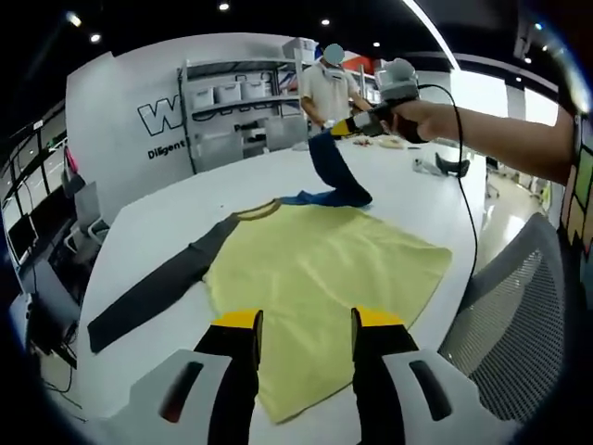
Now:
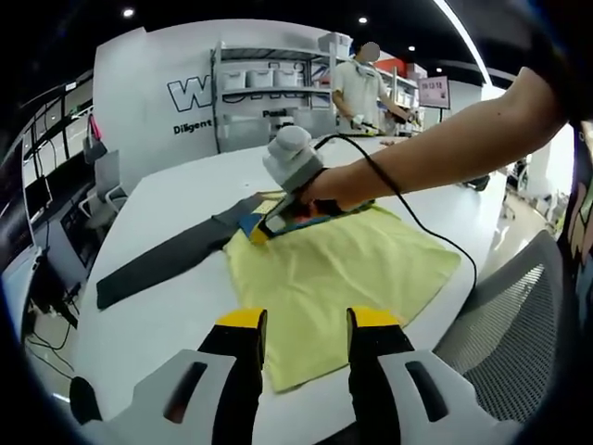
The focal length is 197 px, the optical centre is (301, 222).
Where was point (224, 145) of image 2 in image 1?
[199, 164]
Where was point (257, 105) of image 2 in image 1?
[227, 120]
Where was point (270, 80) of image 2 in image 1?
[238, 93]
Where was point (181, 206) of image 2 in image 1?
[159, 236]
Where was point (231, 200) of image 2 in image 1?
[207, 225]
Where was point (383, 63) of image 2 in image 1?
[348, 63]
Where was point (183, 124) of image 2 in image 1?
[157, 148]
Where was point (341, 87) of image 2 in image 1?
[309, 93]
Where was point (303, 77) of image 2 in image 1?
[271, 86]
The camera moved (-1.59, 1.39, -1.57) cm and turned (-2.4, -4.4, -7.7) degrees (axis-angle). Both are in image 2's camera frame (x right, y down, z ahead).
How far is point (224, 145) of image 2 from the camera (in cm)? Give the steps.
In image 1: (199, 164)
Lens distortion: too large to triangulate
Depth ≈ 187.4 cm
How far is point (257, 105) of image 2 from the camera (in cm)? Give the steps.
In image 1: (227, 120)
Lens distortion: too large to triangulate
Depth ≈ 241.1 cm
